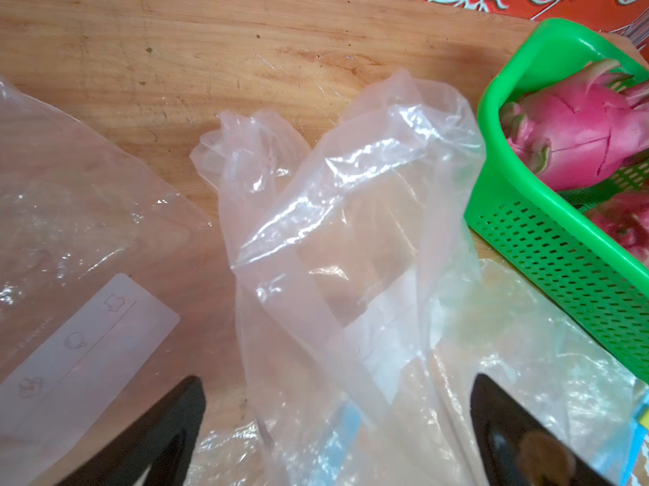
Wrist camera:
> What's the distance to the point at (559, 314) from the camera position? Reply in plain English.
Depth: 0.255 metres.
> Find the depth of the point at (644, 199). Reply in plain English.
Around 0.208 metres.
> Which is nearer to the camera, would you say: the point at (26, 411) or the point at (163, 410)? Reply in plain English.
That's the point at (163, 410).
